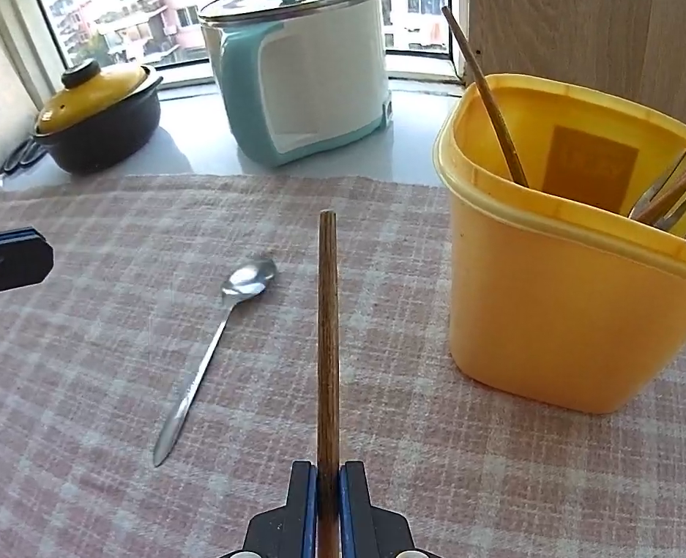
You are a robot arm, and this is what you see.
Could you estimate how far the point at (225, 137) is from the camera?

Along the camera's viewing axis, the point at (225, 137) is 47.3 cm out.

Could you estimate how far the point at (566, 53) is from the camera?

Along the camera's viewing axis, the point at (566, 53) is 35.3 cm out.

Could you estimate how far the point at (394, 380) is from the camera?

Along the camera's viewing axis, the point at (394, 380) is 25.3 cm out.

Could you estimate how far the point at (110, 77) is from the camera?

Along the camera's viewing axis, the point at (110, 77) is 44.0 cm out.

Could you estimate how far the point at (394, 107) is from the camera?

Along the camera's viewing axis, the point at (394, 107) is 48.3 cm out.

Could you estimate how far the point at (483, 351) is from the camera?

Along the camera's viewing axis, the point at (483, 351) is 22.1 cm out.

